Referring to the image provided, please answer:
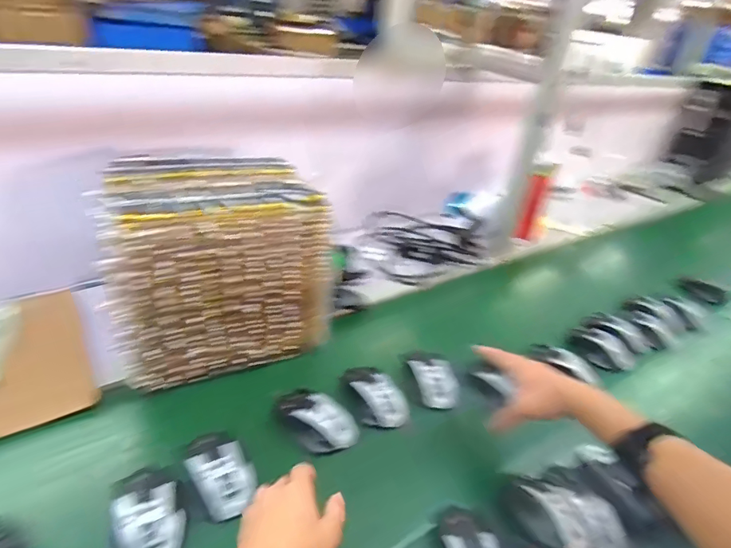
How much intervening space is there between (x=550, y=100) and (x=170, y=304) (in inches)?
36.72

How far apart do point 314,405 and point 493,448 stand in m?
0.273

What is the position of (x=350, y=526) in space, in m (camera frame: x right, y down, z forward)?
(-0.024, 0.391, 0.717)

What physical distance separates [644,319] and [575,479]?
52.5 centimetres

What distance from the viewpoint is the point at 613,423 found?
0.488 metres

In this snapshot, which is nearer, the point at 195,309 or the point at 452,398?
the point at 195,309

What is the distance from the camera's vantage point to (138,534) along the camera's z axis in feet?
1.544

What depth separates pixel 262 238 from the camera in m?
0.643

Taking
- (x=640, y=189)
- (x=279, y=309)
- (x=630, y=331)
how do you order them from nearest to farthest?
1. (x=279, y=309)
2. (x=630, y=331)
3. (x=640, y=189)

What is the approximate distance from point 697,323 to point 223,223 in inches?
39.33

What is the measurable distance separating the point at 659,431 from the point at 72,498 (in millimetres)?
692

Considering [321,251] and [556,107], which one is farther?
[556,107]

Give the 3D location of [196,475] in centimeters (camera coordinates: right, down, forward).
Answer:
(-19.3, 23.0, 52.8)

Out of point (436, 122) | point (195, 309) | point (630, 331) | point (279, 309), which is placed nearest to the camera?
point (195, 309)

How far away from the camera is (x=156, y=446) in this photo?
69.3cm

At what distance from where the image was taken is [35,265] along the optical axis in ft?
3.358

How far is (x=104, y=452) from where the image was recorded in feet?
2.090

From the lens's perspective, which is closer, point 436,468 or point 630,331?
point 436,468

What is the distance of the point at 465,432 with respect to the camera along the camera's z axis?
2.289 feet

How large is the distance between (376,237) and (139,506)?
2.671 ft

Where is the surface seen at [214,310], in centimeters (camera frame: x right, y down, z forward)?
(-21.3, 5.1, 65.0)

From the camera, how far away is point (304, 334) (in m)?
0.769

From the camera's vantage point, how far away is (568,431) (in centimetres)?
62.9
